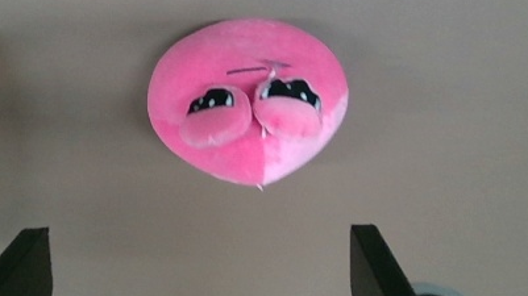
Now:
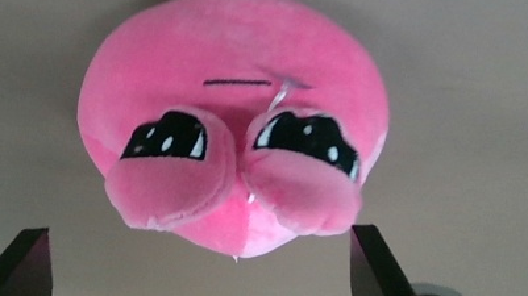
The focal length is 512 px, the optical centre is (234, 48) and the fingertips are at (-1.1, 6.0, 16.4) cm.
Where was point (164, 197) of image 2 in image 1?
[214, 126]
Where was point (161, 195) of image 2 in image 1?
[212, 125]
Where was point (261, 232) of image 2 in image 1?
[272, 157]
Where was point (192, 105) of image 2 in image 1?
[222, 84]
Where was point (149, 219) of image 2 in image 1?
[208, 137]
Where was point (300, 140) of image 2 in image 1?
[285, 91]
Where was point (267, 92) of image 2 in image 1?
[265, 73]
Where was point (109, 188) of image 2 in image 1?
[182, 133]
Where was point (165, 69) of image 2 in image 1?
[202, 68]
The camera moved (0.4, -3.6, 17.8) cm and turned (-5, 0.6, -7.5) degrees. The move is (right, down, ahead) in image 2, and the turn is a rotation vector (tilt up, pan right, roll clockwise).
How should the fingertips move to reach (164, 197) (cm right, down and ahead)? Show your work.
Same point in image 1: (214, 126)
Lens distortion: small
With the camera's turn undone = (214, 126) rotated by (5, -0.6, 7.5) degrees = (202, 77)
Parallax in y = 77 − 197 = -120 px
Pixels from centre = 77 − 48 = 29 px
Depth = (focal length × move down − pixels from centre × move ahead) ÷ parallax = (512 × (-3.6) − 29 × 17.8) ÷ (-120) = (-1843.2 − 516.2) ÷ (-120) = -2359.4 ÷ (-120) = 19.7 cm
Right of the camera = (x − centre x) × depth ÷ focal length = (164 − 234) × 19.7 ÷ 512 = -2.7 cm
Down from the camera = (y − centre y) × depth ÷ focal length = (197 − 48) × 19.7 ÷ 512 = 5.7 cm
From the fingertips = (right, down, depth) − fingertips = (-2.7, 5.7, 19.7) − (-1.1, 6.0, 16.4) = (-1.6, -0.3, 3.3) cm
If I closed now, would that point be between the fingertips? no
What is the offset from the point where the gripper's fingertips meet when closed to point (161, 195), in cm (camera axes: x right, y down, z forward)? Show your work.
Same point in image 1: (212, 125)
Lens distortion: small
With the camera's turn undone = (212, 125) rotated by (5, -0.6, 7.5) degrees = (200, 76)
Parallax in y = 76 − 195 = -119 px
Pixels from centre = 76 − 48 = 28 px
Depth = (focal length × move down − pixels from centre × move ahead) ÷ parallax = (512 × (-3.6) − 28 × 17.8) ÷ (-119) = (-1843.2 − 498.4) ÷ (-119) = -2341.6 ÷ (-119) = 19.7 cm
Right of the camera = (x − centre x) × depth ÷ focal length = (161 − 234) × 19.7 ÷ 512 = -2.8 cm
Down from the camera = (y − centre y) × depth ÷ focal length = (195 − 48) × 19.7 ÷ 512 = 5.7 cm
From the fingertips = (right, down, depth) − fingertips = (-2.8, 5.7, 19.7) − (-1.1, 6.0, 16.4) = (-1.7, -0.3, 3.3) cm
If I closed now, would that point be between the fingertips? no
